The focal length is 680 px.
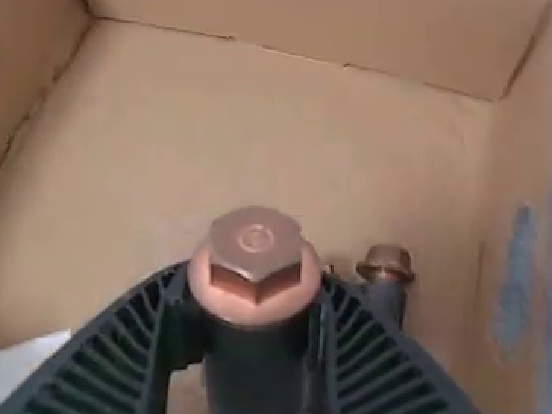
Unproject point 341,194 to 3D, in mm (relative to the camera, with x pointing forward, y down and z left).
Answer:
(275, -5, -27)

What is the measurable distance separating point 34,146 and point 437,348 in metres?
0.18

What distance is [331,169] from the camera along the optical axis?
0.28 metres

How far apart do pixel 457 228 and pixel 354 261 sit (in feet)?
0.14

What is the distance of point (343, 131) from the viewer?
289 millimetres

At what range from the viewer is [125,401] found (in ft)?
0.32

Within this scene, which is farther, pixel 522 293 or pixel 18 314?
pixel 18 314

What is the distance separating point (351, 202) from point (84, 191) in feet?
0.35

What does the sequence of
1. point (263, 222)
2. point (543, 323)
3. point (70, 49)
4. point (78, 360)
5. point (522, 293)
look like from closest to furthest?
point (78, 360), point (263, 222), point (543, 323), point (522, 293), point (70, 49)

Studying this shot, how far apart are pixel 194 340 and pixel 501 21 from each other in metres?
0.18

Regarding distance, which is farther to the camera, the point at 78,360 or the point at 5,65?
the point at 5,65

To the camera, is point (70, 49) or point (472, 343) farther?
point (70, 49)

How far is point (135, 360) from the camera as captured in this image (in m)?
0.11

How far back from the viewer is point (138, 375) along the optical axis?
10.2 cm

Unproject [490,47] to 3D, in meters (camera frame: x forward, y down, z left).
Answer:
(0.262, -0.062, -0.084)

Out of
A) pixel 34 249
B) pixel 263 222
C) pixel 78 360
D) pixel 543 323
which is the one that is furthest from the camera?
pixel 34 249

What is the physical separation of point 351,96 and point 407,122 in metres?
0.03

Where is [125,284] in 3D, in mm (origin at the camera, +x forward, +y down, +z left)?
(258, 29, 56)

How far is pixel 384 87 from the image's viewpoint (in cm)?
29.7

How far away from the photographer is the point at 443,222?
270 mm

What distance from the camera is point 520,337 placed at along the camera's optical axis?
0.20 meters

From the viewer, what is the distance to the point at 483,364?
0.23 meters

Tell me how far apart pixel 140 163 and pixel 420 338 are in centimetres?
13.1
